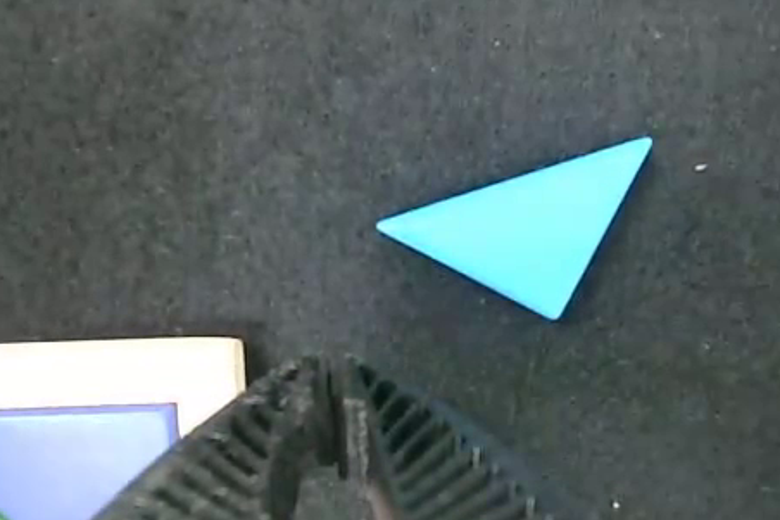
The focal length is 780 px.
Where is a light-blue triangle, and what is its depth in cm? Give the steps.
Position in the image: (530, 227)
Opposite edges: (512, 178), (557, 318)
Size in pixels = sqrt((557 - 512)^2 + (318 - 178)^2) = 147 px
Real size: about 2.5 cm
Depth = focal length * real size / size in pixels = 780 * 2.5 / 147 = 13.3 cm
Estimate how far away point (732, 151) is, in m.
0.137
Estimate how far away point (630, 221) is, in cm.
13.8
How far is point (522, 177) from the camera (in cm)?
13.4
